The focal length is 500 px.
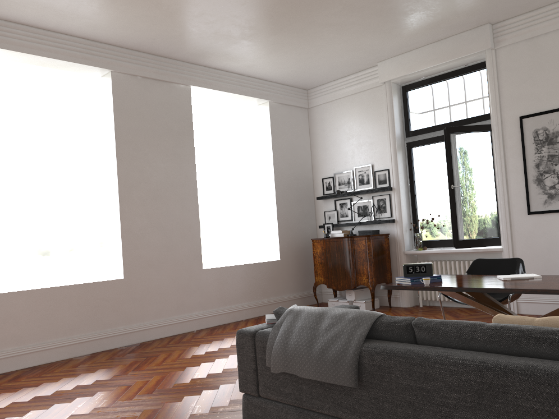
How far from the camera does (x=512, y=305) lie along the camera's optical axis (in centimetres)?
678

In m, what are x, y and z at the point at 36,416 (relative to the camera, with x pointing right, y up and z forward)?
(-1.93, -1.64, 3.90)

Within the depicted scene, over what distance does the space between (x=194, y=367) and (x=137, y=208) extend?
257cm

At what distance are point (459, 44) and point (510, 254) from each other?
3058 millimetres

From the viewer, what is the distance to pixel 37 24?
19.5 ft

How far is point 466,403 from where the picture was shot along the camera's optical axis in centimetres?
233

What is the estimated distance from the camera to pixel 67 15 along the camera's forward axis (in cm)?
576

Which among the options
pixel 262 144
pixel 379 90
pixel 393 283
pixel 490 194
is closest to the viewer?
pixel 393 283

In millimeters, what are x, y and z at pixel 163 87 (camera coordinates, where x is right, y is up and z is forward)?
(-1688, 1771, 7243)

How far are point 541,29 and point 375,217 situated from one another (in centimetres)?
356

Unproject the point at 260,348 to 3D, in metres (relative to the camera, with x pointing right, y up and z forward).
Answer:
(-0.13, -0.94, 3.36)

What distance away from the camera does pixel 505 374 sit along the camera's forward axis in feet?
7.24

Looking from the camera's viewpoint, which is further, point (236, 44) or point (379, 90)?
point (379, 90)

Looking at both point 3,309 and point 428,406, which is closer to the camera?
point 428,406

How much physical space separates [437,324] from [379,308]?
559 centimetres

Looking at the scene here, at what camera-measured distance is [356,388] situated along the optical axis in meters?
2.78

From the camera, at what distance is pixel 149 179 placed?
6.95 meters

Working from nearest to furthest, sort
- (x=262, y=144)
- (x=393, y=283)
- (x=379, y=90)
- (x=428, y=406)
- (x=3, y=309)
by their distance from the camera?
(x=428, y=406), (x=393, y=283), (x=3, y=309), (x=379, y=90), (x=262, y=144)

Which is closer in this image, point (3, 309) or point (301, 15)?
point (3, 309)

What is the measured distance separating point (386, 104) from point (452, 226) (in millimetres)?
2339

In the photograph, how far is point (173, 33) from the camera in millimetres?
6461

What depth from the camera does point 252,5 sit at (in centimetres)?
587

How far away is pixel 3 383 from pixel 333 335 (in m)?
3.87
